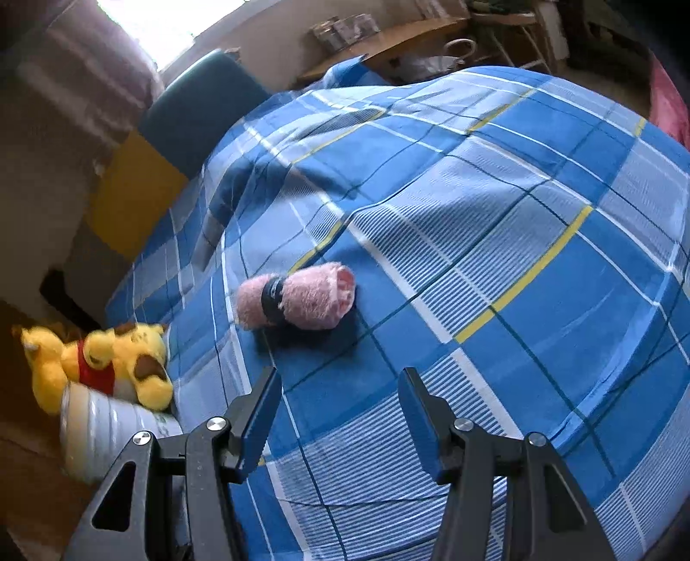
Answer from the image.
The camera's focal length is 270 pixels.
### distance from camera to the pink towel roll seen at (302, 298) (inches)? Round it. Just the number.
8

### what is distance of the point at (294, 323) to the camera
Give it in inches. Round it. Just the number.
9

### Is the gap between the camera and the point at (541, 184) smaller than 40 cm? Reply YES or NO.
YES.

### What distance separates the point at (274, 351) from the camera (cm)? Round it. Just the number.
24

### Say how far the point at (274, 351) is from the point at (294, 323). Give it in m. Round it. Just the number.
0.05

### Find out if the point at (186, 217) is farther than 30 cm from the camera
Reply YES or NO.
YES.

